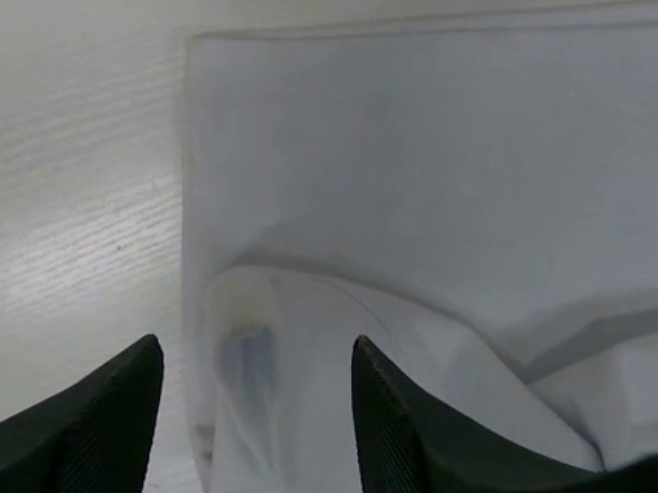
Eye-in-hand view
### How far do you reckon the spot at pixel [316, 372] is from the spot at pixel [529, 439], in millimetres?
101mm

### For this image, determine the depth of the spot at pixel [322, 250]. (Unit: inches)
9.7in

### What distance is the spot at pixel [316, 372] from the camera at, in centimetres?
25.5cm

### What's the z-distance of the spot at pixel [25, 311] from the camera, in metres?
0.242m

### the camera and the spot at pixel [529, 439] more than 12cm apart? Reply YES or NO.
YES

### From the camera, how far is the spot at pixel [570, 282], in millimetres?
259mm

